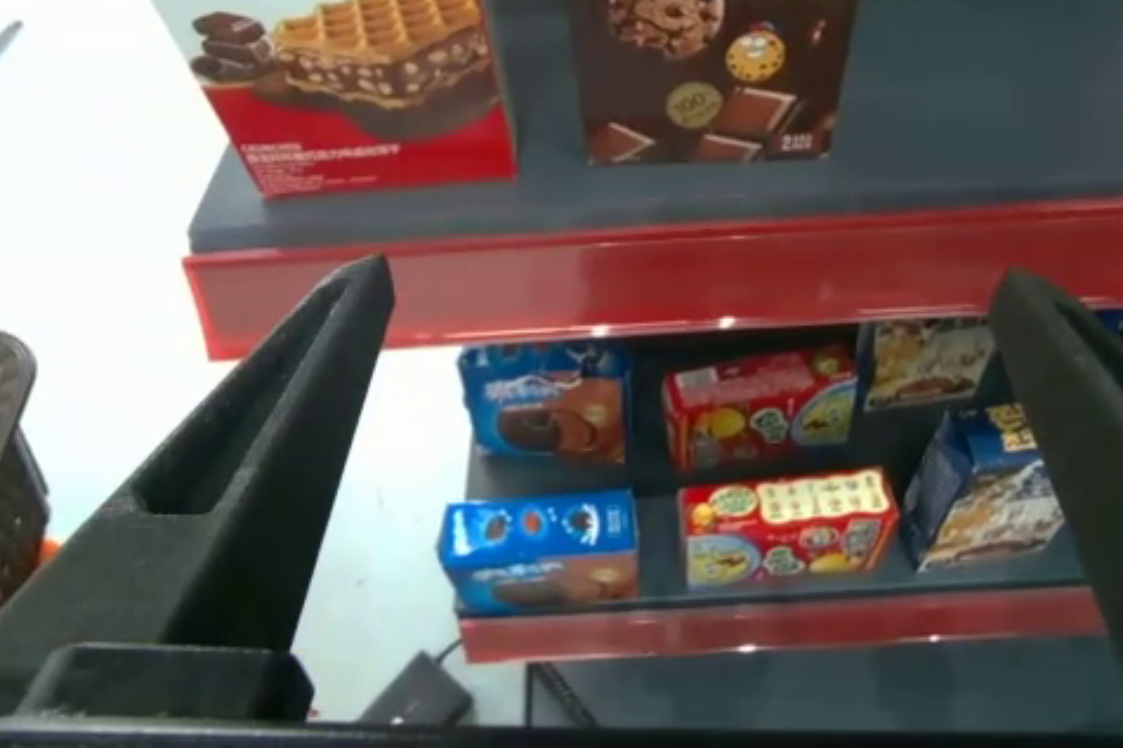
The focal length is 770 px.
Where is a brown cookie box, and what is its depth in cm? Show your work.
Pixel: (711, 29)
Opposite edges: (574, 31), (850, 31)
Size in pixels = 850 - 574 = 276 px
Real size ~ 8.7 cm
Depth = focal length * real size / size in pixels = 770 * 8.7 / 276 = 24.3 cm
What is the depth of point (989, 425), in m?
0.521
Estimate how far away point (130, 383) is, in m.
1.345
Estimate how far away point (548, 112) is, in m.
0.314
